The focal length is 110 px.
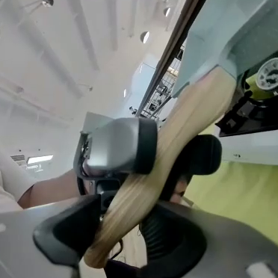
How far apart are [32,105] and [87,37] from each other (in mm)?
2986

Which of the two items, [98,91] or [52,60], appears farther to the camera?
[98,91]

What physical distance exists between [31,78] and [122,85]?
4355mm

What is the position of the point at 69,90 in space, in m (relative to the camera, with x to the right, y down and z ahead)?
(-2.629, -1.921, 3.634)

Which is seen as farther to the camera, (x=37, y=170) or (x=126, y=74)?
(x=126, y=74)

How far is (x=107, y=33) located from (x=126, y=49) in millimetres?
1615

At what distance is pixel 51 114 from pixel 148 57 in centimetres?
628.3

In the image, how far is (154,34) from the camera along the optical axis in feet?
17.41

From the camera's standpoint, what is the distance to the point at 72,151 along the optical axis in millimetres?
4665

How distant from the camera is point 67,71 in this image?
9.518ft

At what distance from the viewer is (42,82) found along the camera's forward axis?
222.2 centimetres

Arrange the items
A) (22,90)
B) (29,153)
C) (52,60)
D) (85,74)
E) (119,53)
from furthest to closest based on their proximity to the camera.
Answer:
(119,53), (85,74), (29,153), (52,60), (22,90)

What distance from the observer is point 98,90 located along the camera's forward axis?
4.97 m

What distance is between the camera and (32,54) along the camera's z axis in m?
1.50

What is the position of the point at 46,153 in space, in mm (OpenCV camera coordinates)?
(-3711, 620, 3637)

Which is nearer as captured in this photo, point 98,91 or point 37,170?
point 37,170

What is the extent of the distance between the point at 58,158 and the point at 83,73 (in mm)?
4065

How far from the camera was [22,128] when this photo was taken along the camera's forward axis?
2.08 metres

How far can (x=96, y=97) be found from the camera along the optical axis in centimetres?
504.4

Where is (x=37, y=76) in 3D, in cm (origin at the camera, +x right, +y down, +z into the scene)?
(-257.4, -164.1, 195.6)

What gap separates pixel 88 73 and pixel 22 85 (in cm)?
318.8

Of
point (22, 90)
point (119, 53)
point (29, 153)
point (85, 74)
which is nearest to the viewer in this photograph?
point (22, 90)

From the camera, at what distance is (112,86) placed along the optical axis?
5.30 meters
